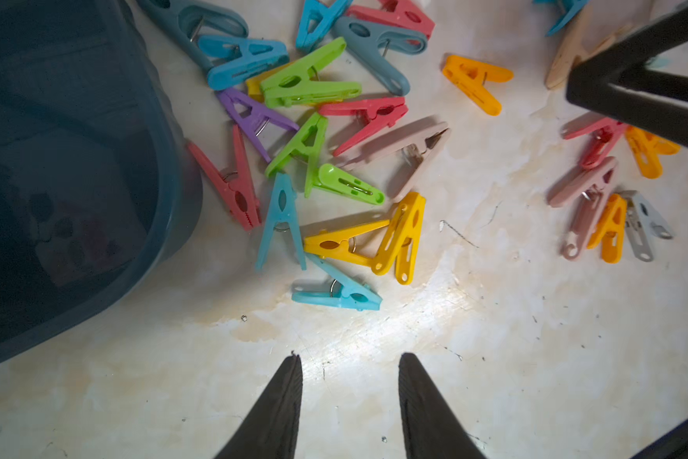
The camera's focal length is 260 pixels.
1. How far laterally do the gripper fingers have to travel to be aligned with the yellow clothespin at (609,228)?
right 20.5 cm
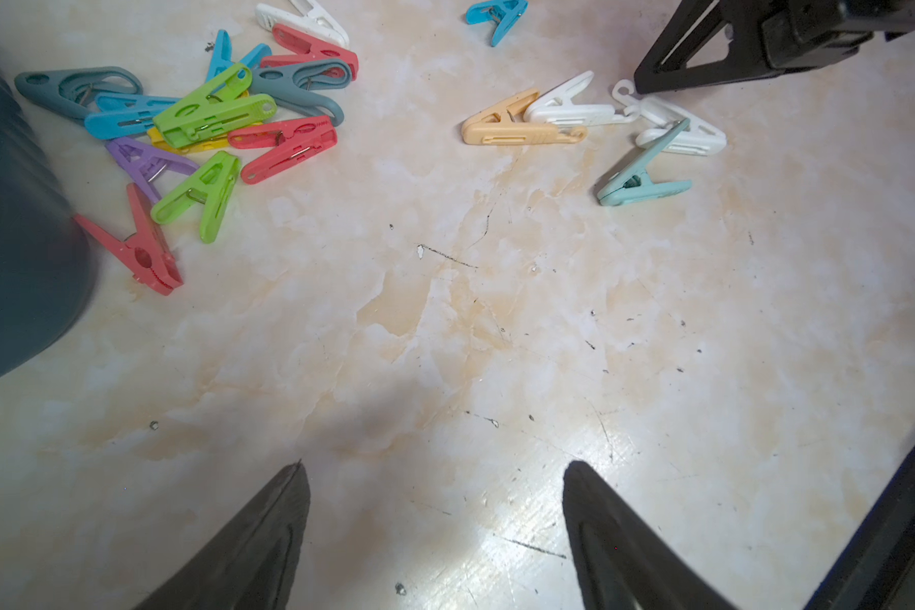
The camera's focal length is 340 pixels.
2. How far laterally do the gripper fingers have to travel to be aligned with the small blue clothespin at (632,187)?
right 12.8 cm
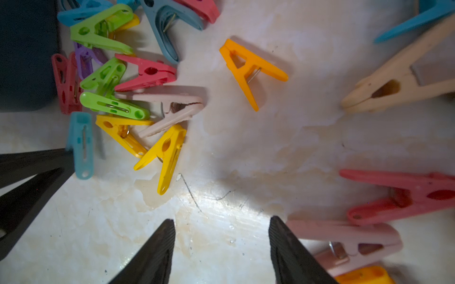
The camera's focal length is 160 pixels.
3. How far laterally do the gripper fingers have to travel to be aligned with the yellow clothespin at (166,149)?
left 4.8 cm
